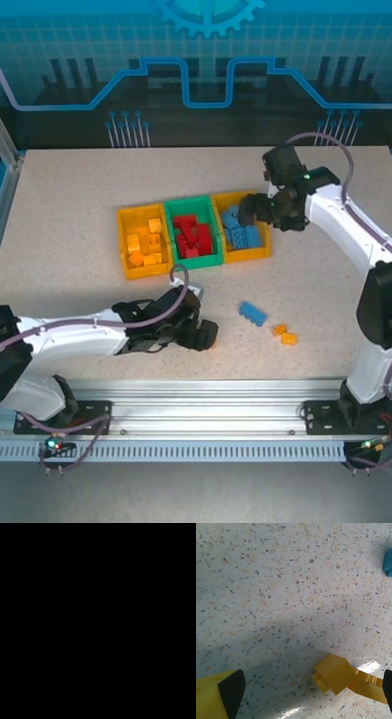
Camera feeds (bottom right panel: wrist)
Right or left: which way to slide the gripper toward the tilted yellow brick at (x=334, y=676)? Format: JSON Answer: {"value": "right"}
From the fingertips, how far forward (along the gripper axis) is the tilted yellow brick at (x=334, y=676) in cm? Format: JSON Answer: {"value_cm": 0.6}
